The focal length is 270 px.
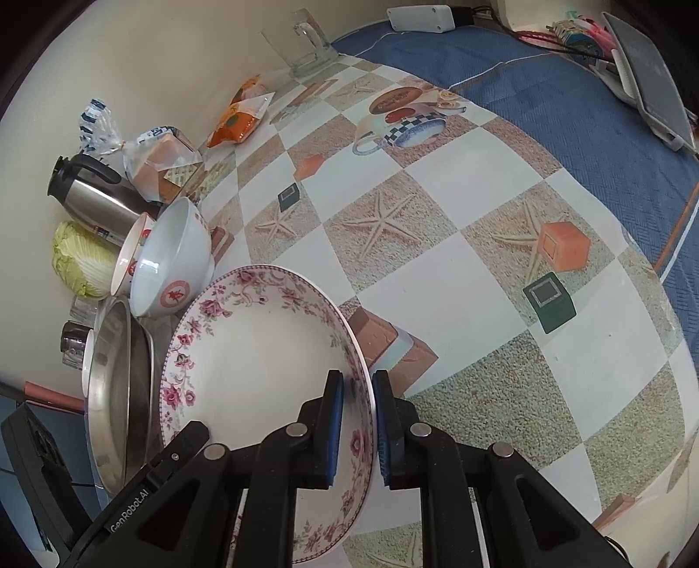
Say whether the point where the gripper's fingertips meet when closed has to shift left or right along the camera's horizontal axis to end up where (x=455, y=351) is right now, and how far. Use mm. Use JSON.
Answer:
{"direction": "right", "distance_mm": 46}

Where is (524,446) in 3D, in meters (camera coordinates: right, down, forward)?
(0.075, 0.061, 0.090)

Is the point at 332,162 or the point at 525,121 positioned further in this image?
the point at 332,162

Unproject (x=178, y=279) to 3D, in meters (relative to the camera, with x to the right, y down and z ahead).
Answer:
(-0.132, -0.022, 0.169)

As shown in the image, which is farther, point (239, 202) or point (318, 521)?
point (239, 202)

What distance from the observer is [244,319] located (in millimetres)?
174

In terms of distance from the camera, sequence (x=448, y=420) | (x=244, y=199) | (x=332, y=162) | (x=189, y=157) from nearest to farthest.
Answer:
(x=448, y=420)
(x=332, y=162)
(x=244, y=199)
(x=189, y=157)

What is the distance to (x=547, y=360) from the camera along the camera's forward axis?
3.76 inches

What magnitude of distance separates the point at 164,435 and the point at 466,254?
244 mm

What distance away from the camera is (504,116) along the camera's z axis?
0.443 feet

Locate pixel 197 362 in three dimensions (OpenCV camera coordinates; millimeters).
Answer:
(-122, 43, 181)

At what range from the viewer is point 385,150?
0.568 feet

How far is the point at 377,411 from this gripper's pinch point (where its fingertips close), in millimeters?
36

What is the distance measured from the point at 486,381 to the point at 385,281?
0.240ft

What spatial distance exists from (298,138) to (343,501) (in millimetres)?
300

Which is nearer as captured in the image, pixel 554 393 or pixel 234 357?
pixel 554 393

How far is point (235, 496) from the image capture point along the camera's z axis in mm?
60

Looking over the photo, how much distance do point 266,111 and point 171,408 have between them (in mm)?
399

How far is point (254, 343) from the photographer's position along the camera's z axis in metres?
0.17

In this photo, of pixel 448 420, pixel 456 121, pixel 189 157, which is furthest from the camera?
pixel 189 157

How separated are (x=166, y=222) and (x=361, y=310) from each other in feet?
0.75

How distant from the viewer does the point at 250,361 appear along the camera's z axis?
0.17 metres

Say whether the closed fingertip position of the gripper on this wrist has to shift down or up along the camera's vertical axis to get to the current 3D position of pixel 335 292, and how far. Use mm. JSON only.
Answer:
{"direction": "up", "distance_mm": 46}

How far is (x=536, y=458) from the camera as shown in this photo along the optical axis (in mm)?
85

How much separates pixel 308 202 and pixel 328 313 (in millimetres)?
104

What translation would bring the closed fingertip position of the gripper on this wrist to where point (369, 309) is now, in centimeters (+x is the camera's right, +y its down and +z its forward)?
(0.7, -3.6, 1.4)

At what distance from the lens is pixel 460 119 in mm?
151
